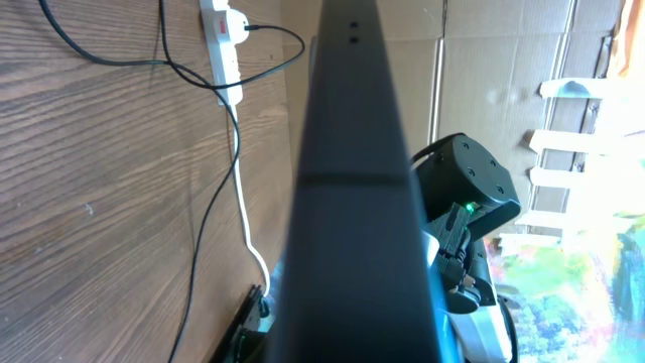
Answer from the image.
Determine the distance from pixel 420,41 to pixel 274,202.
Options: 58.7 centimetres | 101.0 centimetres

58.7 centimetres

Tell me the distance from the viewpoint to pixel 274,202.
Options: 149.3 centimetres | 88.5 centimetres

88.5 centimetres

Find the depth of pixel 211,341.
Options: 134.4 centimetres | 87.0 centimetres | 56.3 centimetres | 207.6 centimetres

56.3 centimetres

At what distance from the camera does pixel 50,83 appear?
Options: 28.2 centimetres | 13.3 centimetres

28.2 centimetres

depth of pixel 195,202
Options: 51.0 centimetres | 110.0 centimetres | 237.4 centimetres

51.0 centimetres

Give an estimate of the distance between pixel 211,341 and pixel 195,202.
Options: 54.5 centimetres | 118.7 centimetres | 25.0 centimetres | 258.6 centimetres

25.0 centimetres

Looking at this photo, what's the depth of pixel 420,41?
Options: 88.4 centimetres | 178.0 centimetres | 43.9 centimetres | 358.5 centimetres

88.4 centimetres

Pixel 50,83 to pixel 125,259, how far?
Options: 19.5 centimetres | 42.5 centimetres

19.5 centimetres

